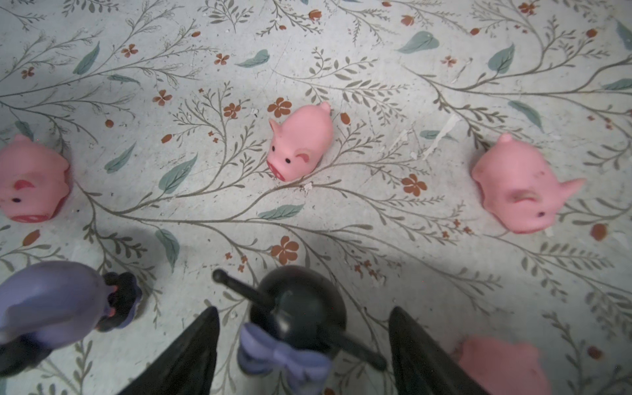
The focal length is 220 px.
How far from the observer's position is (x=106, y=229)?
5.58 inches

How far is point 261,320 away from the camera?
0.077 m

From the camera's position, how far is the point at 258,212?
140mm

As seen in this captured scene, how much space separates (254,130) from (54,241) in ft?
0.471

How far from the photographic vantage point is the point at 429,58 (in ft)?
0.560

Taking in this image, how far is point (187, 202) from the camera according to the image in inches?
5.68

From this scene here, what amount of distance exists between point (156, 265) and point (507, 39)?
0.958 feet

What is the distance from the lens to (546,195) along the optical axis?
0.356ft

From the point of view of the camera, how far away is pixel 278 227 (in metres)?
0.136

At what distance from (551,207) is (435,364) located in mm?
102

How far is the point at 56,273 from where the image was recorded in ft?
0.300

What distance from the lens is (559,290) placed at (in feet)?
0.386

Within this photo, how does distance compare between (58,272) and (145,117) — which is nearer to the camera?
(58,272)

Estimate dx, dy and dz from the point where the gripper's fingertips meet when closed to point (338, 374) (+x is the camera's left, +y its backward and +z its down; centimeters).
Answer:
(-1.8, -1.7, 3.6)

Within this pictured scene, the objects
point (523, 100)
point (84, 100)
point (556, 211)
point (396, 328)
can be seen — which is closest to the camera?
point (396, 328)

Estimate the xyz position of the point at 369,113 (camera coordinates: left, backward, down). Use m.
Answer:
(-0.046, -0.158, -0.052)

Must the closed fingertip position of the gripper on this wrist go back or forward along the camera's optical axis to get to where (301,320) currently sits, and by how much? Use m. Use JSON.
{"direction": "back", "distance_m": 0.021}

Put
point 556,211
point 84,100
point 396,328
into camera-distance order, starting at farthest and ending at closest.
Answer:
point 84,100, point 556,211, point 396,328

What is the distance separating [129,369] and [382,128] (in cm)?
19.9

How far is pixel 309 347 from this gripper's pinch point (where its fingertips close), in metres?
0.023

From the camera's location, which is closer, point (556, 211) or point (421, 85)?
point (556, 211)

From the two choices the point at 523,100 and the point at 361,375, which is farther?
the point at 523,100

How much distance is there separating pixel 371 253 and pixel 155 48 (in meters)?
0.230

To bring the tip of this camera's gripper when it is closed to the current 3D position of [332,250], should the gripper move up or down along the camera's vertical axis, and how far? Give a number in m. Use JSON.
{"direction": "up", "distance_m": 0.018}

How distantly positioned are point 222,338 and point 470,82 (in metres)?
0.226

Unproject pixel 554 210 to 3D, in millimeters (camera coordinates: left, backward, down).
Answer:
(-123, -109, 9)

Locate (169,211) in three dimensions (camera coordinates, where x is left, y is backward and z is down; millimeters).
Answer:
(87, -143, 12)
